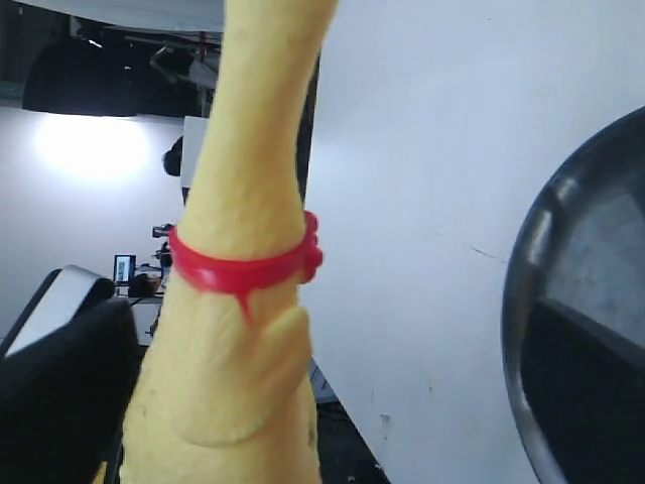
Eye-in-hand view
[request] Quick one: how much further out is the point at x=474, y=469 than the point at x=291, y=46?
Options: 14.3 centimeters | 115.9 centimeters | 28.7 centimeters | 57.7 centimeters
[reply] 28.7 centimeters
[request] From the camera's viewpoint, is the point at x=371, y=69 closer in than the point at x=121, y=197?
Options: Yes | No
[reply] Yes
[request] What's the depth of the point at x=257, y=264 in this frame?
Options: 8.3 centimeters | 2.3 centimeters | 15.6 centimeters | 4.4 centimeters
[reply] 15.6 centimeters
[request] Where along the depth axis is the point at x=106, y=425, counting from the camera?
Options: 23.9 centimeters | 10.4 centimeters | 15.7 centimeters
[reply] 10.4 centimeters
[request] Find the distance between the point at x=560, y=51 and the point at x=291, y=46.
Options: 29.5 centimeters | 17.5 centimeters
[reply] 29.5 centimeters
[request] camera to the point at x=560, y=51 distance pls
Options: 53.7 centimeters | 24.5 centimeters | 36.2 centimeters
[reply] 36.2 centimeters
